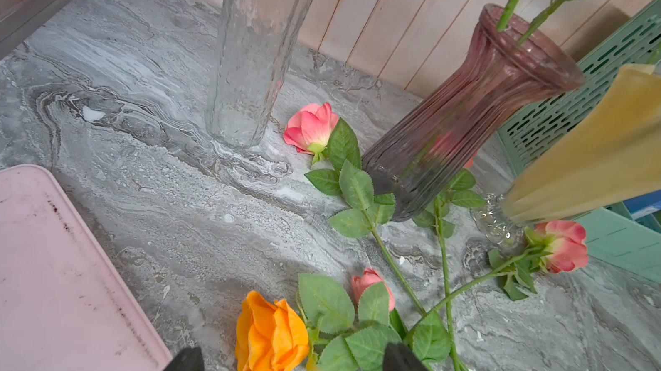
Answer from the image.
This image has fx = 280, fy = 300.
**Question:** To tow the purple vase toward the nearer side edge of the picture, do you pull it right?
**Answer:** Yes.

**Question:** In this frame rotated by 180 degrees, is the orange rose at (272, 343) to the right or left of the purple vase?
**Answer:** Right.

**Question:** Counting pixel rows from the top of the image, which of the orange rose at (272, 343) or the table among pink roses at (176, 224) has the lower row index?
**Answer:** The table among pink roses.

